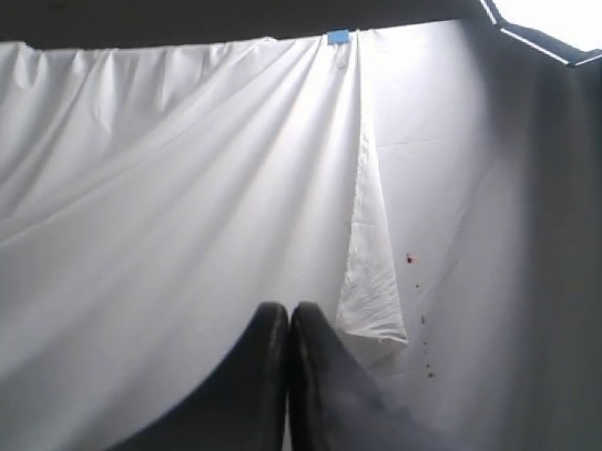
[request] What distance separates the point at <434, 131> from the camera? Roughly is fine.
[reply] Roughly 1.2 metres from the viewpoint.
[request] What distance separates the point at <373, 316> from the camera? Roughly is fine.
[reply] Roughly 1.2 metres from the viewpoint.
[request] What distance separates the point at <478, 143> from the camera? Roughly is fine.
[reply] Roughly 1.2 metres from the viewpoint.
